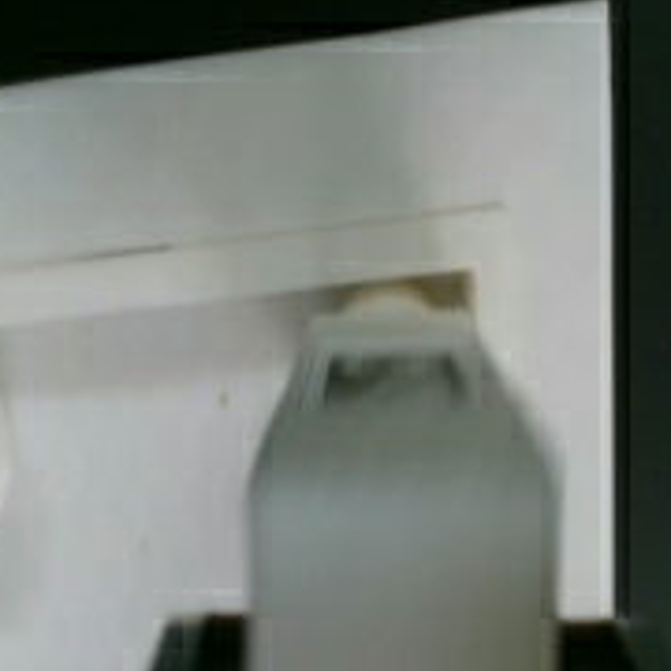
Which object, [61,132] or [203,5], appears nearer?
[61,132]

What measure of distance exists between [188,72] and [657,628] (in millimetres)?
136

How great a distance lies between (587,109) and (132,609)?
0.426ft

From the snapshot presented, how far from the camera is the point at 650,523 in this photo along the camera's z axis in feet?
0.477

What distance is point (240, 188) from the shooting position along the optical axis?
0.118 metres

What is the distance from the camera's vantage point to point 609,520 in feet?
0.390

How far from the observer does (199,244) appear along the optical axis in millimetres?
120

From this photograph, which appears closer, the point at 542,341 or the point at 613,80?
the point at 542,341

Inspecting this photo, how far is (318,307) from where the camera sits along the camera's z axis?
0.476ft

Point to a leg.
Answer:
(400, 493)

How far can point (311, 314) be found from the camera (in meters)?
0.145

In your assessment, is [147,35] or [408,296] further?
[147,35]

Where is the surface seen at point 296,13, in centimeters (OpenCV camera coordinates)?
(-0.9, -4.3, 14.1)

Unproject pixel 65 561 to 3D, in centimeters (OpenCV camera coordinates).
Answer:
(-7.1, 3.3, 15.9)

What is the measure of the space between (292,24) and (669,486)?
113 mm

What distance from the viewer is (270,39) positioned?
142 millimetres

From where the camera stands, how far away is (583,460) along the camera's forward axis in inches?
4.60

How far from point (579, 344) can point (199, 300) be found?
7.7cm
